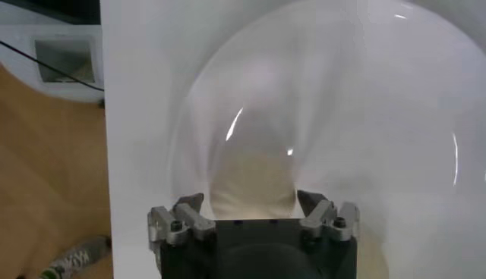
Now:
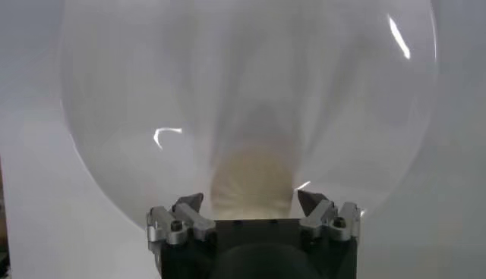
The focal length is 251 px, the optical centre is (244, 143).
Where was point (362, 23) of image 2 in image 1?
[427, 100]
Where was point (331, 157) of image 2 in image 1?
[413, 224]
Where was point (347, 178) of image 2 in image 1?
[434, 244]
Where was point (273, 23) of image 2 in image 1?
[344, 110]
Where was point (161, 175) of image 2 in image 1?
hidden
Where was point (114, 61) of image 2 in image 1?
[209, 160]
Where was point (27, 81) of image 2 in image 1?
[136, 183]
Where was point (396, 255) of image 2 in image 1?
out of view
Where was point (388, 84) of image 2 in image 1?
[462, 151]
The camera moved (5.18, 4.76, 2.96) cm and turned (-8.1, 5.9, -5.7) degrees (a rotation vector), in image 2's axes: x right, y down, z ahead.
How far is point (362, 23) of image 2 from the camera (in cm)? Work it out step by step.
In image 1: (427, 100)
Lens distortion: small
With the camera's turn undone = (427, 100) rotated by (8.1, -5.9, 5.7) degrees = (399, 83)
Parallax in y = 83 - 23 = 60 px
Pixels from centre = 83 - 143 = -60 px
Depth = (focal length × move down - pixels from centre × move ahead) / parallax = (251 × 4.76 - (-60) × 2.96) / 60 = (1194.76 - (-177.6)) / 60 = 1372.36 / 60 = 22.9 cm
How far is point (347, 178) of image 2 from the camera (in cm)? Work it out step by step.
In image 1: (434, 244)
Lens distortion: small
With the camera's turn undone = (434, 244) rotated by (8.1, -5.9, 5.7) degrees = (381, 215)
Parallax in y = 215 - 178 = 37 px
Pixels from centre = 215 - 143 = 72 px
Depth = (focal length × move down - pixels from centre × move ahead) / parallax = (251 × 4.76 - 72 × 2.96) / 37 = (1194.76 - 213.12) / 37 = 981.64 / 37 = 26.5 cm
